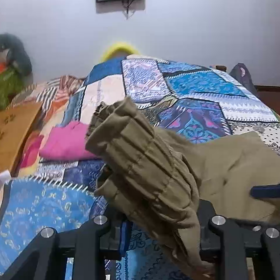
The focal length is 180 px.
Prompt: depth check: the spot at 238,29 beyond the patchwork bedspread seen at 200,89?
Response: Yes.

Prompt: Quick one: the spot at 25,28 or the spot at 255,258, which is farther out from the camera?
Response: spot at 25,28

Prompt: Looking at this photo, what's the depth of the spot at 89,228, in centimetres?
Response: 7.8

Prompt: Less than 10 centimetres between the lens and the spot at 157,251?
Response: No.

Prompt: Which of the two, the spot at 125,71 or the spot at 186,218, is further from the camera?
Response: spot at 125,71

